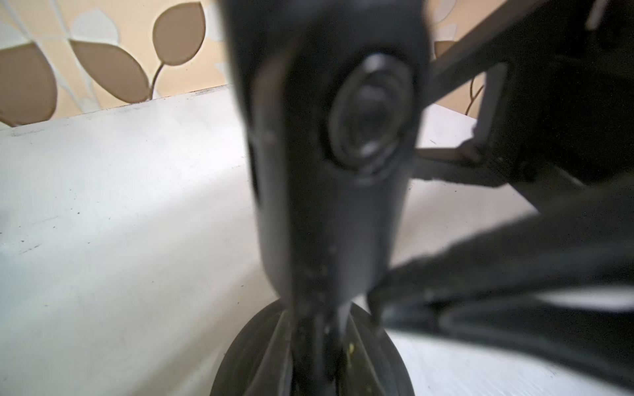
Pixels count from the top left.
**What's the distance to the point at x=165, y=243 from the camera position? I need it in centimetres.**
About 19.1 centimetres from the camera.

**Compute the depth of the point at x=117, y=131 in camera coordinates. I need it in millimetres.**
I'd estimate 299 millimetres.

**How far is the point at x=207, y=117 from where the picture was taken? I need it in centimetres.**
Approximately 35.1 centimetres.

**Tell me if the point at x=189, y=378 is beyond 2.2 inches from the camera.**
yes

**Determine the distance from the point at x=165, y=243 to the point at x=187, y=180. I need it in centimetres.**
They're about 8.0 centimetres apart.

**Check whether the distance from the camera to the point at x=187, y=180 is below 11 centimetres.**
no

